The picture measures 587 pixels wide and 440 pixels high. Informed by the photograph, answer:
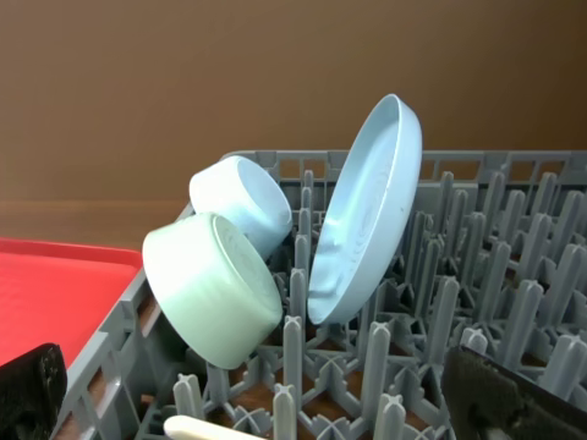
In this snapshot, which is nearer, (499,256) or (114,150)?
(499,256)

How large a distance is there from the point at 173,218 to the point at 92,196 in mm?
177

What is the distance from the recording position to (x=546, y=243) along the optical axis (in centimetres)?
38.2

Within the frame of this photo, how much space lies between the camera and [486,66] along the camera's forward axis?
1.776 feet

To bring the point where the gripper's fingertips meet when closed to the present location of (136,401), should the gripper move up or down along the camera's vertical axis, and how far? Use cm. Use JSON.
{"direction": "down", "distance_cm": 8.7}

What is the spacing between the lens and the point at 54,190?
62.9 centimetres

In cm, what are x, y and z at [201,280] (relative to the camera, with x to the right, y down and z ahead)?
(-5.7, 3.7, 24.0)

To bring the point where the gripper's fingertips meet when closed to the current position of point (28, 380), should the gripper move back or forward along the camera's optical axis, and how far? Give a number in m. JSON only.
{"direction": "back", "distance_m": 0.020}

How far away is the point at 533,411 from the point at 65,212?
2.172 ft

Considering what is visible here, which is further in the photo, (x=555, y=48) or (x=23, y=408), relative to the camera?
(x=555, y=48)

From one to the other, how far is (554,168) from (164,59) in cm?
52.1

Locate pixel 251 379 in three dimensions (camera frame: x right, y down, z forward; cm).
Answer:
(-3.3, 12.2, 30.0)

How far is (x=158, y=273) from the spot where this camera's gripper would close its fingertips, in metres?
0.164

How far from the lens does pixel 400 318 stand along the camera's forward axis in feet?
1.187

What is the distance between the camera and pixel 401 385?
0.969ft

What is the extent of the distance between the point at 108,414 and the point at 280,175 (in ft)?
1.226

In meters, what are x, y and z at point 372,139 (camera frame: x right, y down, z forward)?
(0.070, -0.073, 0.370)

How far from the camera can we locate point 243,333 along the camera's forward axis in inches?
9.94

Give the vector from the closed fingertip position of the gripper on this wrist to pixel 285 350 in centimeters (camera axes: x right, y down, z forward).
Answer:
(0.4, 4.8, 15.7)

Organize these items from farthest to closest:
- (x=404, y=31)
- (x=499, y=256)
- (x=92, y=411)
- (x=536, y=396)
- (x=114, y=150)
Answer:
(x=114, y=150) → (x=404, y=31) → (x=499, y=256) → (x=92, y=411) → (x=536, y=396)

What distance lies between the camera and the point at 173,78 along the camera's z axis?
1.805ft

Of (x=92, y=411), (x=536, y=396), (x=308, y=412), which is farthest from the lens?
(x=308, y=412)

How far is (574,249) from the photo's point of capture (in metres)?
0.324

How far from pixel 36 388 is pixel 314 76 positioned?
20.93 inches

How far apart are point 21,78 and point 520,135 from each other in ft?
2.383

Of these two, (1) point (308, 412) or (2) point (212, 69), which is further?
(2) point (212, 69)

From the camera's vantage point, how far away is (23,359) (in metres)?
0.075
